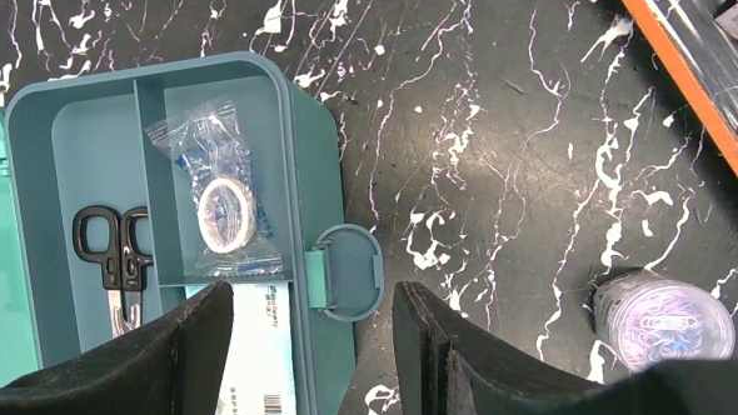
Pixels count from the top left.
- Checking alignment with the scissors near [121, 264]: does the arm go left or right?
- left
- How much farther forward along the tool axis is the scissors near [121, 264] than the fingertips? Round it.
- 8 centimeters
